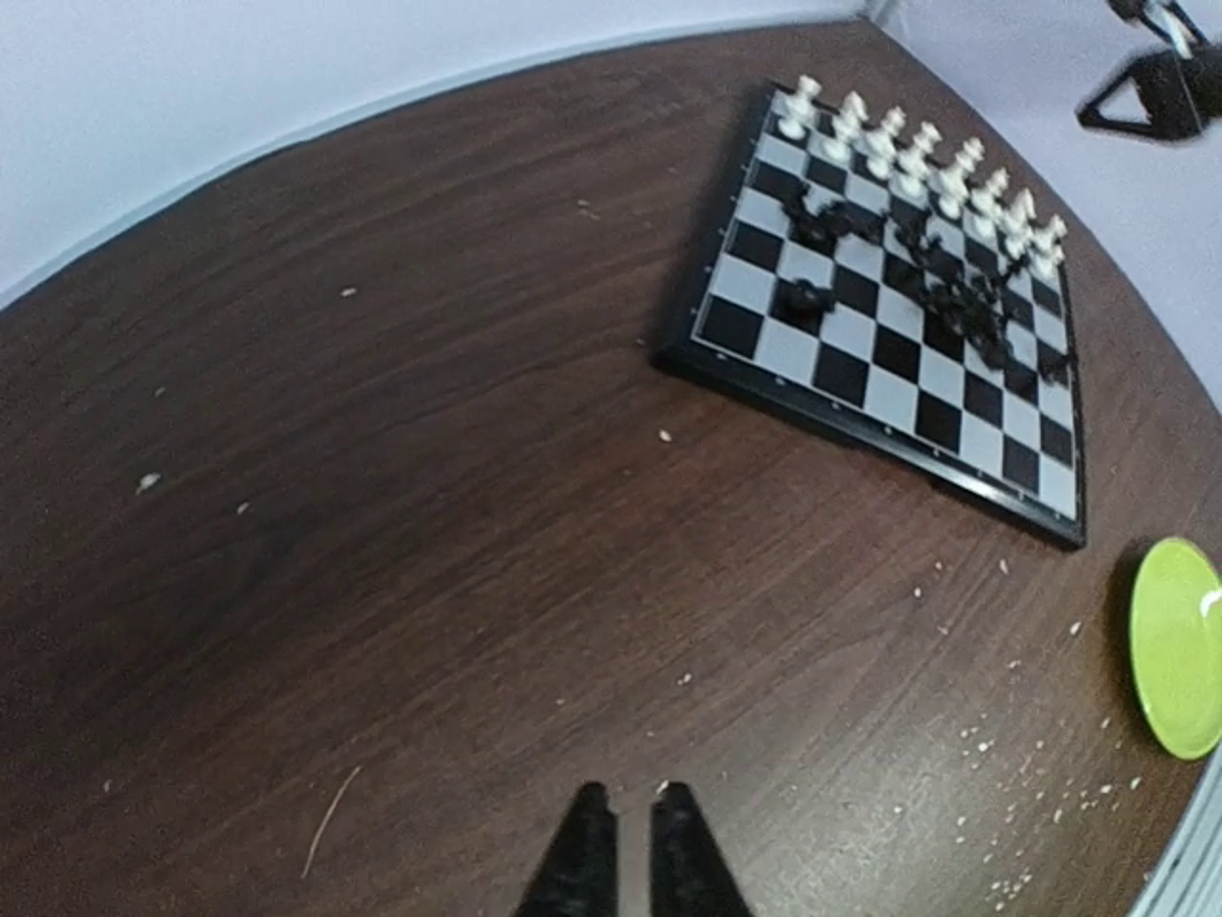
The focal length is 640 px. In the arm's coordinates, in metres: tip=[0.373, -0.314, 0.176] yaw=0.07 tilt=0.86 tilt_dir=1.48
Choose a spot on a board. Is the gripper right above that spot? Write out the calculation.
Board: pixel (839, 375)
Where the gripper would land: (557, 772)
Error right in the image ≈ 0.134 m
Error up in the image ≈ 0.190 m
Image right, in the arm's axes = (cos(yaw), sin(yaw)) = (cos(0.07), sin(0.07)) = (0.998, 0.070)
Image up, in the arm's axes = (-sin(yaw), cos(yaw)) = (-0.070, 0.998)
Move = error right × image right + error up × image up = 0.134 × (0.998, 0.070) + 0.190 × (-0.070, 0.998) = (0.120, 0.199) m
New position = tip + move = (0.373, -0.314) + (0.120, 0.199) = (0.493, -0.115) m
Length of the move = √(0.120² + 0.199²) = 0.232 m
Lined up (within 0.02 m)? 0.232 ≥ 0.02, so no
